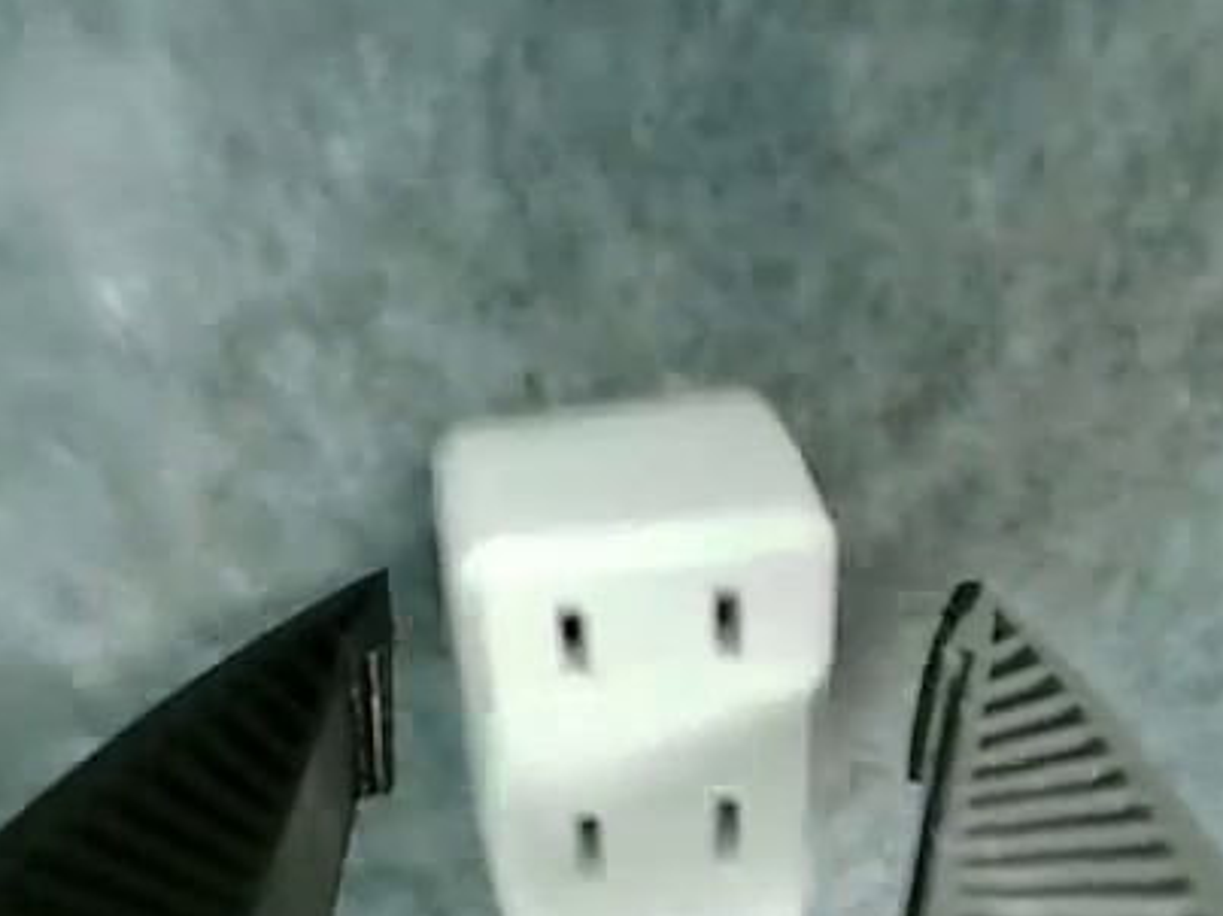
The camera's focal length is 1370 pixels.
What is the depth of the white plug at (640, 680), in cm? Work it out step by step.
True span ≈ 3.0 cm
Opposite edges: (465, 704), (829, 656)
Span in pixels = √((829 - 465)² + (704 - 656)²) = 367 px
Distance = focal length · true span / span in pixels = 1370 · 3.0 / 367 = 11.2 cm
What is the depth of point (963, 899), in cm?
8.5
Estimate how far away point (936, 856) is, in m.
0.089
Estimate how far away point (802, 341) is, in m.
0.115
